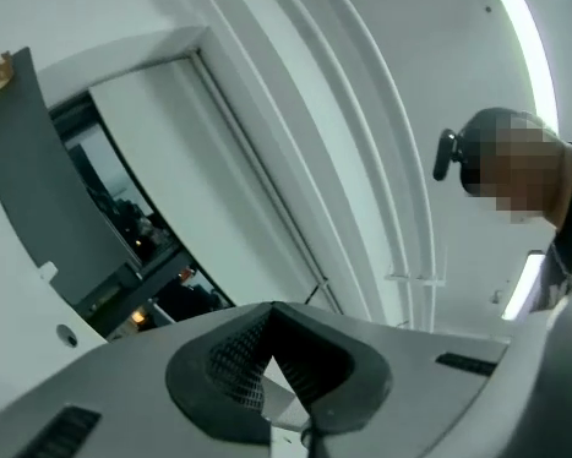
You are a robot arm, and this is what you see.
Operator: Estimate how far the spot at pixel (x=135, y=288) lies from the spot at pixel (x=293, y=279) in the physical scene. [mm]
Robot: 922 mm
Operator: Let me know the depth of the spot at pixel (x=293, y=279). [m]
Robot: 1.240 m
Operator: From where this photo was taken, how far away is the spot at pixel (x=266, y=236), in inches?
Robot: 42.6 in
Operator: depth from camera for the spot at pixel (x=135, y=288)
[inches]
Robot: 25.5 in
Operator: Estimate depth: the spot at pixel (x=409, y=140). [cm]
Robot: 69.4 cm
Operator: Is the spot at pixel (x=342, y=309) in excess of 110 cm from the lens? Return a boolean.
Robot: true
